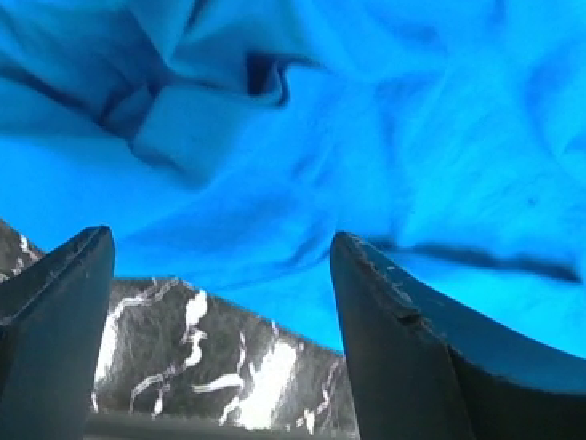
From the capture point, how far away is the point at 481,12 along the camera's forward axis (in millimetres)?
205

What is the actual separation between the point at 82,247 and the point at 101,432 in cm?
19.6

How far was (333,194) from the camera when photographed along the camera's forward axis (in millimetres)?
251

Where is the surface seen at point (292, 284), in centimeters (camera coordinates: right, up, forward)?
(-0.1, -2.6, 26.2)

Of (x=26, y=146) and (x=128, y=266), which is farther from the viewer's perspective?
(x=128, y=266)

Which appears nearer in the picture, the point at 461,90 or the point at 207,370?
the point at 461,90

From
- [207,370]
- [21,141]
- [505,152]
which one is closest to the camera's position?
[21,141]

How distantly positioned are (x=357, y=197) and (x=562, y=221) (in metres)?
0.10

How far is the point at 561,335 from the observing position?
327mm

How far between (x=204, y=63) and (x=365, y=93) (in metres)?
0.07

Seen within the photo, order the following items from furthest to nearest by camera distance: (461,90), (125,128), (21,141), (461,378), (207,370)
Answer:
(207,370) → (461,90) → (125,128) → (21,141) → (461,378)

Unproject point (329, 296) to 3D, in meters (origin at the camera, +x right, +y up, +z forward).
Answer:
(0.014, -0.032, 0.271)

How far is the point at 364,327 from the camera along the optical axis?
125 mm

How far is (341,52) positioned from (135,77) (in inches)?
2.65

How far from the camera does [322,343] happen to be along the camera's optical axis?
284mm

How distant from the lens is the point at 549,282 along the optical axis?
0.30m

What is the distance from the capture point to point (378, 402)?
0.376 feet

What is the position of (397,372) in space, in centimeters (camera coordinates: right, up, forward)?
(1.6, -2.4, 10.2)

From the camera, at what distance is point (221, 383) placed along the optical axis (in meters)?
0.29

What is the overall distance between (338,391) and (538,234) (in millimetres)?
120

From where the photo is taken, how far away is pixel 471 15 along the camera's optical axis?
207 millimetres

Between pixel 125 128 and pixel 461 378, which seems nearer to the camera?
pixel 461 378

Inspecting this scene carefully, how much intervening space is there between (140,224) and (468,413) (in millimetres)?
137
